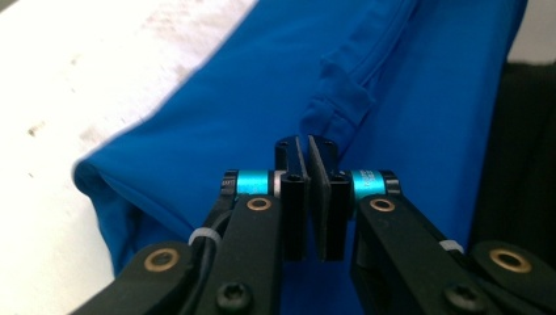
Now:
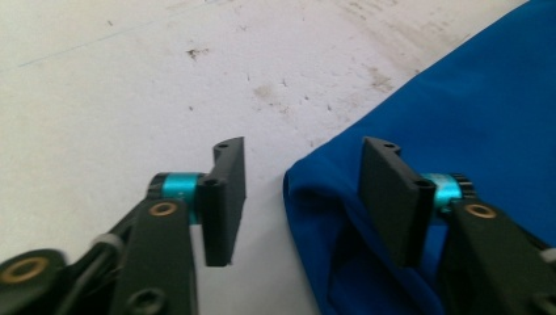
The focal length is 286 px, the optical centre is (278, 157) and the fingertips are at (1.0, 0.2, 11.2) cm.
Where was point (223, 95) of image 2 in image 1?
[56, 152]
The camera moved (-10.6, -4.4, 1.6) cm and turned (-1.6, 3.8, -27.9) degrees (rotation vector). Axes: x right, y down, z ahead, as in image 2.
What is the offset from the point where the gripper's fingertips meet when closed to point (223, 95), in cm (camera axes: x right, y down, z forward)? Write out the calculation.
In image 1: (56, 152)
Lens distortion: small
With the camera's turn undone = (56, 152) rotated by (1.6, -3.8, 27.9) degrees = (56, 29)
Disparity in x = 56 - 223 = -167 px
Pixels from centre = 56 - 278 = -222 px
Depth = (focal length * move right - pixels from centre * move ahead) / disparity = (286 * (-10.6) - (-222) * 1.6) / (-167) = (-3031.6 - (-355.2)) / (-167) = -2676.4 / (-167) = 16.0 cm
Right of the camera = (x - centre x) * depth / focal length = (223 - 278) * 16.0 / 286 = -3.1 cm
Down from the camera = (y - centre y) * depth / focal length = (95 - 157) * 16.0 / 286 = -3.5 cm
Offset = (right, down, depth) - fingertips = (-3.1, -3.5, 16.0) - (1.0, 0.2, 11.2) = (-4.1, -3.7, 4.8) cm
If I closed now, would that point be between the fingertips? no
